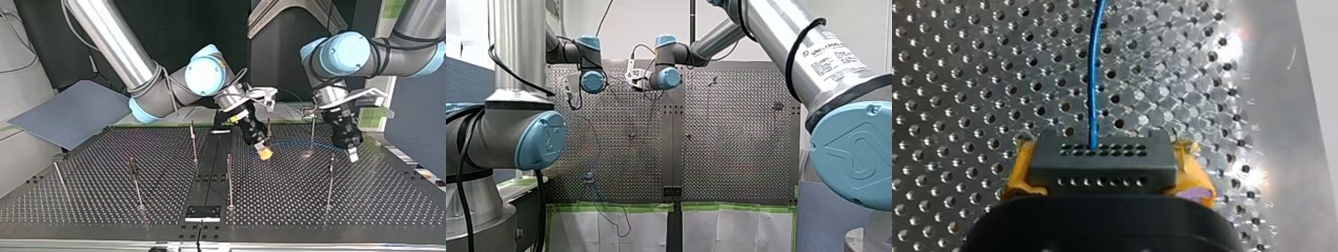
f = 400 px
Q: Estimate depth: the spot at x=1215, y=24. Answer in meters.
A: 0.329
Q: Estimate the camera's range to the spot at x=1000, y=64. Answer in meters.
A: 0.326
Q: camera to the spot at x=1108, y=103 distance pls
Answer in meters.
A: 0.317
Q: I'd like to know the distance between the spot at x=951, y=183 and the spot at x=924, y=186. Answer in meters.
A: 0.022
